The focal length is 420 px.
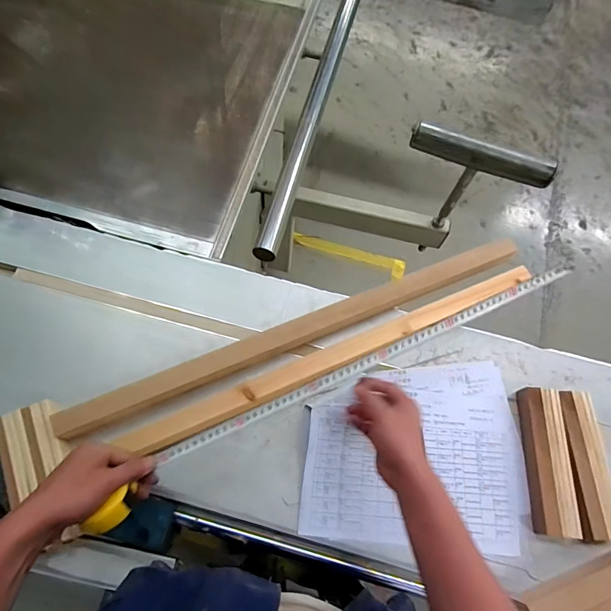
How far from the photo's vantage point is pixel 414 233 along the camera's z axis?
3.673 feet

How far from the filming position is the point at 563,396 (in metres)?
0.619

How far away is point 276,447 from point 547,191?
1.932 m

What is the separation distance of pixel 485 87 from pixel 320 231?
124.5 centimetres

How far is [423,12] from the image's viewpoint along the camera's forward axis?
2403 millimetres

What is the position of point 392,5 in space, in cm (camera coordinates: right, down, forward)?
(45.5, -159.2, 239.7)

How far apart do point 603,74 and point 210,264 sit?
2.540 metres

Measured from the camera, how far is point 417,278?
68.3 cm

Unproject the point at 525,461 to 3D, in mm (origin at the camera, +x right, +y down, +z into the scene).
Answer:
(314, 225, 598)

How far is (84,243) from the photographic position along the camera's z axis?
0.704 metres

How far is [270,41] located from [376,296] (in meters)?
0.628

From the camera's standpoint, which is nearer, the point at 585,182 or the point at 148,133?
the point at 148,133

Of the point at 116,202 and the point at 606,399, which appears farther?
the point at 116,202

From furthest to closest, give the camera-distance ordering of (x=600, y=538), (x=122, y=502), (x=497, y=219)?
(x=497, y=219)
(x=600, y=538)
(x=122, y=502)

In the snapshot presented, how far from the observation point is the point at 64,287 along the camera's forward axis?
661 mm

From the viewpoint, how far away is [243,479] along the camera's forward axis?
0.572 m

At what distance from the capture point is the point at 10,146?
0.754 metres

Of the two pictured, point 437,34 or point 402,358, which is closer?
point 402,358

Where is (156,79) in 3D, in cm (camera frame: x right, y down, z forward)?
(-30.3, -45.0, 86.4)

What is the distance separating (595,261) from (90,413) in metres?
1.986

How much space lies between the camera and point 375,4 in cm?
239.8

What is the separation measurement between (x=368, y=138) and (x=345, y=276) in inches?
27.94

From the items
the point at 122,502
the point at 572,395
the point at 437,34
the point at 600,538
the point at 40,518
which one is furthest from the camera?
the point at 437,34
